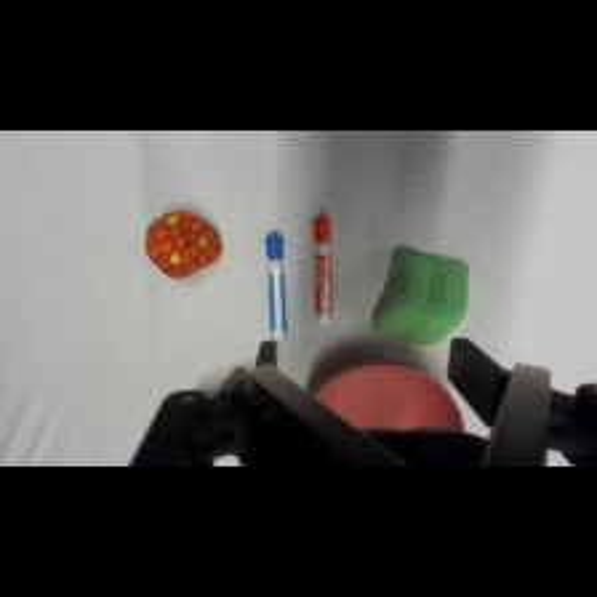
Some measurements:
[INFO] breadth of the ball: 6.9 centimetres
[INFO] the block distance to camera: 32.6 centimetres
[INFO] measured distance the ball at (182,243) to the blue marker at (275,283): 10.6 centimetres
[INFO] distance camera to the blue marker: 36.2 centimetres
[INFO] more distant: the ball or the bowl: the bowl
